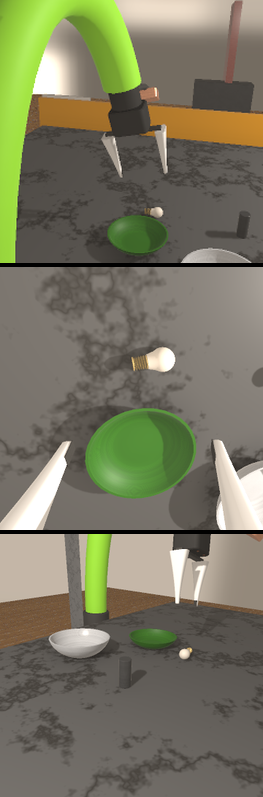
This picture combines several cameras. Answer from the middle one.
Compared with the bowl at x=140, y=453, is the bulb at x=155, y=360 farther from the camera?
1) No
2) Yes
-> 1
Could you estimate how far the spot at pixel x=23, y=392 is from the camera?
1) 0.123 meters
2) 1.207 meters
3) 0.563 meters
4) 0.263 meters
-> 4
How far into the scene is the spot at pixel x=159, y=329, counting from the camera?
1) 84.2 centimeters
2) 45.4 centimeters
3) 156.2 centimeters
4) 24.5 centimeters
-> 4
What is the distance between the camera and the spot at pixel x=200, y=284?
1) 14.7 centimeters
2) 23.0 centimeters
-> 2
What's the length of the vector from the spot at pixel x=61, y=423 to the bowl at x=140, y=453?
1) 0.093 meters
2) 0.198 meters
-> 1
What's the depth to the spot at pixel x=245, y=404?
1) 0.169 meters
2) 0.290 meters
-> 2
